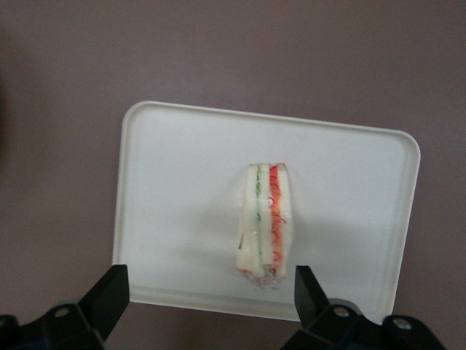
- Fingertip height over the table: 21.1 cm
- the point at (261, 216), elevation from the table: 6.0 cm
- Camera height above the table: 36.9 cm
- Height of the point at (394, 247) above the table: 0.0 cm
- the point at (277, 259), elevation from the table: 8.9 cm
